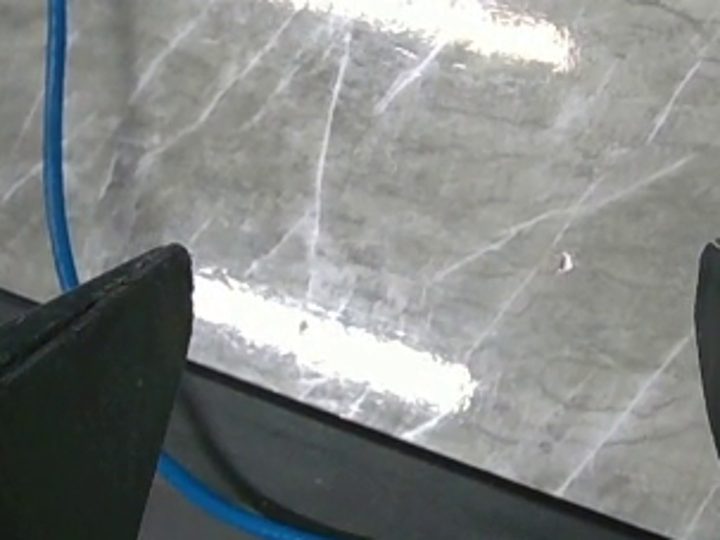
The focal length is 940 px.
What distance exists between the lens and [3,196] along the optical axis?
376 mm

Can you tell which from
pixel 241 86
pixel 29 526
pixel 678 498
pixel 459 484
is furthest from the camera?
pixel 241 86

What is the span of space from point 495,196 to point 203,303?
0.11 metres

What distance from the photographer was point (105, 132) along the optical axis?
361 millimetres

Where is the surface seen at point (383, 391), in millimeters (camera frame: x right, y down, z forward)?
(9, 40, 326)

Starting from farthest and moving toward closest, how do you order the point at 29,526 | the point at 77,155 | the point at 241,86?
1. the point at 77,155
2. the point at 241,86
3. the point at 29,526

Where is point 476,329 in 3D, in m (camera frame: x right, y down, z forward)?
(0.039, 0.019, 0.314)

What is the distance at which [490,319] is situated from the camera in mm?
313

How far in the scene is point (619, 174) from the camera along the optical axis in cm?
29.8

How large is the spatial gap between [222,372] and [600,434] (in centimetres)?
13.4

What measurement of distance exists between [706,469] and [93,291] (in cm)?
22.5

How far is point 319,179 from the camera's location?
333mm

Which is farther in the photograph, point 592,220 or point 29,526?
point 592,220

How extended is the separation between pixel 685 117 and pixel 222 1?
17.3 centimetres

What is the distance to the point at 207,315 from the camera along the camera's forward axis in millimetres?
347

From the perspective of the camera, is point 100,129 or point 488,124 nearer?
point 488,124

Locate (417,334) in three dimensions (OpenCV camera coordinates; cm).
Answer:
(2.0, 2.1, 32.1)

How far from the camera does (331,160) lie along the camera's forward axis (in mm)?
331

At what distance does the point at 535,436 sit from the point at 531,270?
54mm

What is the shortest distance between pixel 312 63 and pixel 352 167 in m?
0.04

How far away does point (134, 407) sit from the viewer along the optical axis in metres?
0.13

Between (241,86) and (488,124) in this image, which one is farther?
(241,86)

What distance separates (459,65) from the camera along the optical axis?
12.41 inches
